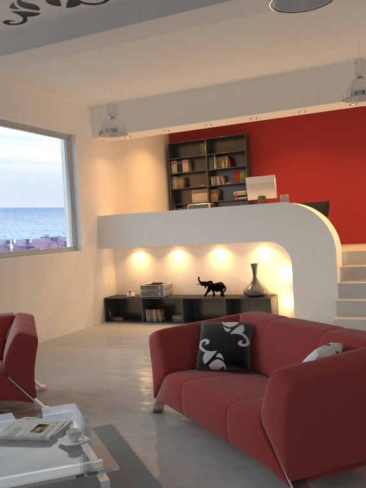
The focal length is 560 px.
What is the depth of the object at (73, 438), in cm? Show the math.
Edge pixels: (60, 443), (89, 438)
True span: about 16.4 cm
Span in the image = sqrt((89 - 60)^2 + (443 - 438)^2) = 29 px
Distance from the camera = focal length * true span / span in the image = 560 * 16.4 / 29 = 316.7 cm
